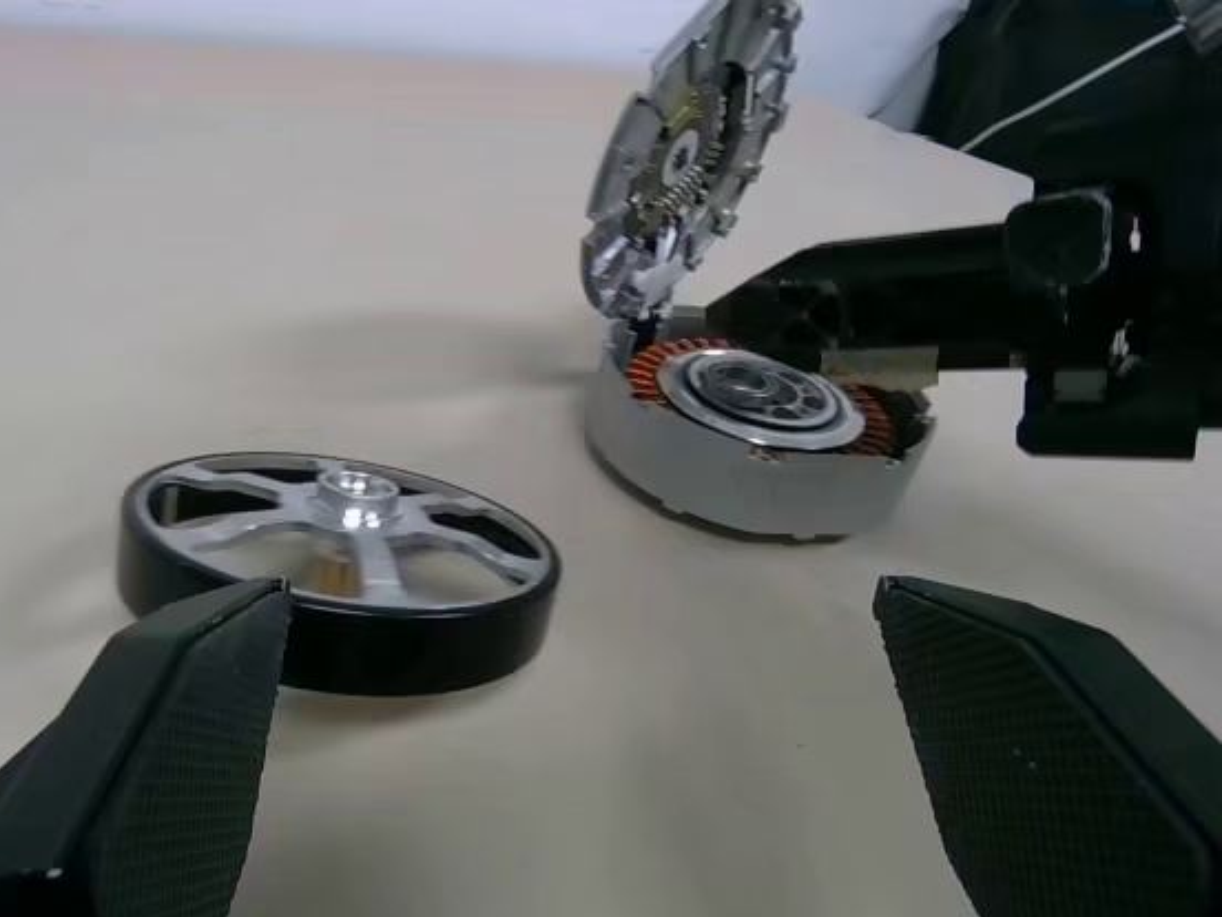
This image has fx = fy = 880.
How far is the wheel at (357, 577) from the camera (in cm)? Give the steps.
Physical size ≈ 7.5 cm
Edges: (121, 552), (552, 598)
Size in pixels = √((552 - 121)² + (598 - 552)²) = 433 px
Depth = focal length · physical size / size in pixels = 880 · 7.5 / 433 = 15.2 cm
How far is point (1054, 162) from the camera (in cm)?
15.4
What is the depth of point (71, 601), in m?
0.181
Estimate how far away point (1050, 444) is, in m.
0.175
